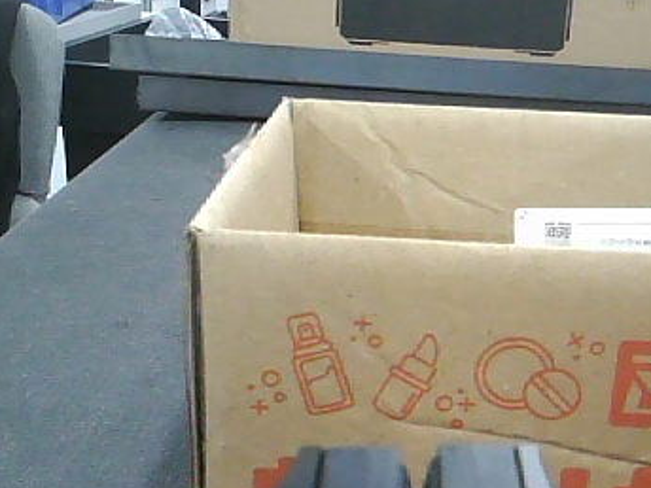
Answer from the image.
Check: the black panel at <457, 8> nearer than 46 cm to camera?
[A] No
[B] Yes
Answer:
[A]
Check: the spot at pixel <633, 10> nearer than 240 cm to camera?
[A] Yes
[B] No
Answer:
[A]
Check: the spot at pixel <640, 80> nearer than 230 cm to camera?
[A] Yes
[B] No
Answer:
[A]
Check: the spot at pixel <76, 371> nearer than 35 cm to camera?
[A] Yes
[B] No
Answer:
[B]
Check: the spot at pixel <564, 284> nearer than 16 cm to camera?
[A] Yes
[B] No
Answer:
[B]
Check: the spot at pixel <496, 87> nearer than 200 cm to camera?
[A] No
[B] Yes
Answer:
[B]
